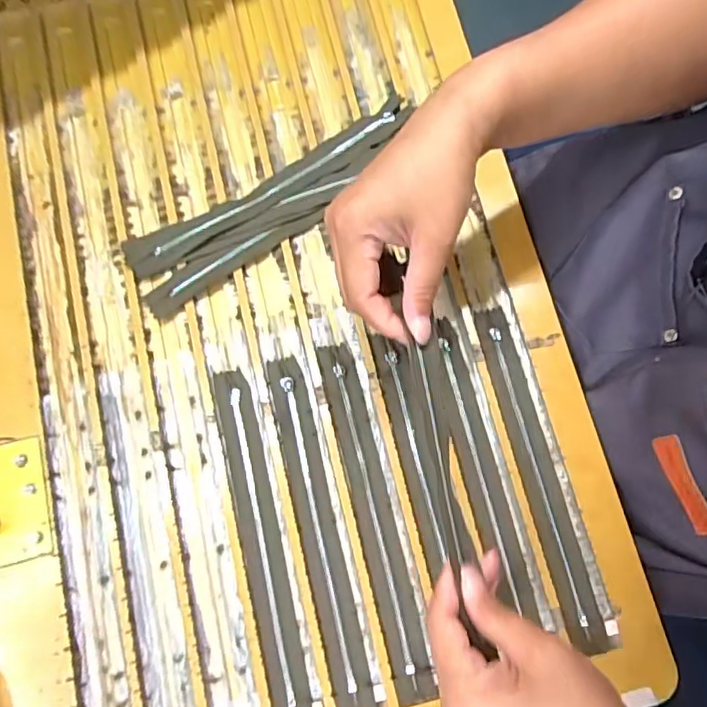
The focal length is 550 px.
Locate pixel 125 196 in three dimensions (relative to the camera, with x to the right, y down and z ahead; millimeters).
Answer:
(-182, -123, 492)

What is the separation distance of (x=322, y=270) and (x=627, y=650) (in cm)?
35.6

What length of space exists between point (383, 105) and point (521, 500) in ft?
1.140

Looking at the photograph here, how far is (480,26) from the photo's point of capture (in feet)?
5.104

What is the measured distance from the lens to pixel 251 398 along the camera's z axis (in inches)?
16.55

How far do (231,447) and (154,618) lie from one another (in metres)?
0.128

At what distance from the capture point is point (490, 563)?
299 millimetres

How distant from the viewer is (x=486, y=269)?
444mm

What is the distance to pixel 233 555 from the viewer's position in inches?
15.10

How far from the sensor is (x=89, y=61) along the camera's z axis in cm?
53.3

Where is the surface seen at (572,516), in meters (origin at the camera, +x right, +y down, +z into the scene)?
(0.159, 0.118, 0.371)

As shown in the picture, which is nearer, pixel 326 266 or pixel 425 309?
pixel 425 309

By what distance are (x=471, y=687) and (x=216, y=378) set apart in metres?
0.284

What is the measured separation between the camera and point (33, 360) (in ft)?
1.467

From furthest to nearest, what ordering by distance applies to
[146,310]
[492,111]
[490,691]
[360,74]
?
[360,74] > [146,310] > [492,111] > [490,691]

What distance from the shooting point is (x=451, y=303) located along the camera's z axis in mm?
432

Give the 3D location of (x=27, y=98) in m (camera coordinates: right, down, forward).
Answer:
(-0.269, -0.208, 0.527)

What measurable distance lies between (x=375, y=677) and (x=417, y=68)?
490mm

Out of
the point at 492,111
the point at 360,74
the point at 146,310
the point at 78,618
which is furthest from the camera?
the point at 360,74

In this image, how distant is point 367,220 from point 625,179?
220 millimetres

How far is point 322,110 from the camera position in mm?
500

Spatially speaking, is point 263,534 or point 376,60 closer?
point 263,534

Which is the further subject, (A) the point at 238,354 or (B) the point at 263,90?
(B) the point at 263,90
